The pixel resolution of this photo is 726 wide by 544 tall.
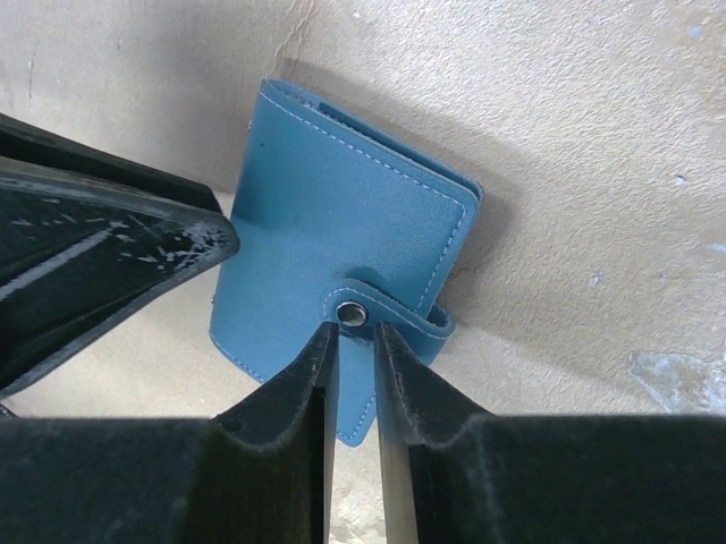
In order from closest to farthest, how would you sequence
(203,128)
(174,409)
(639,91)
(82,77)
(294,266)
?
(639,91)
(294,266)
(203,128)
(82,77)
(174,409)

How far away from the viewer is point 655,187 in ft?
0.391

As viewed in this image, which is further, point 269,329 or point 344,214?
point 269,329

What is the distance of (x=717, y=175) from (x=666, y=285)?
0.029 meters

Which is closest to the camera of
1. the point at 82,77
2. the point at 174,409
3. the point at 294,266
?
the point at 294,266

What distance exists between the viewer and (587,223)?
0.425 feet

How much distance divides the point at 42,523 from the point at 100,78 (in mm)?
212

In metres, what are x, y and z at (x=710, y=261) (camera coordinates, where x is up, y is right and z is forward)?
(0.003, 0.084, 0.119)

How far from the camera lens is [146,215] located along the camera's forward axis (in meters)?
0.132

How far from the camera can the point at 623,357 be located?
13.7 cm

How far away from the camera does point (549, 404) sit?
15.3cm

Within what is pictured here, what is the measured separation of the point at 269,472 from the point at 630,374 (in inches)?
4.92

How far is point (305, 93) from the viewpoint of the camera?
146 millimetres

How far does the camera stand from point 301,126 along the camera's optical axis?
142 millimetres

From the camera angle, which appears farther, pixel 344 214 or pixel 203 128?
pixel 203 128

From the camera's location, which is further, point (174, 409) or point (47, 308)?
point (174, 409)

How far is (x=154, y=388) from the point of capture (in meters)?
0.266

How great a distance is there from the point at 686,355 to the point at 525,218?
2.18 inches

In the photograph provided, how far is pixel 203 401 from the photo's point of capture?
0.812 ft

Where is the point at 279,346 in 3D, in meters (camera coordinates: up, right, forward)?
(-0.027, -0.030, 0.176)

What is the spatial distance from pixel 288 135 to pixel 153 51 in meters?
0.078

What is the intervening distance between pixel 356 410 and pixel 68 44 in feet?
0.616

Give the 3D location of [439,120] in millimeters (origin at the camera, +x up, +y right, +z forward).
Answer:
(42, 21, 139)
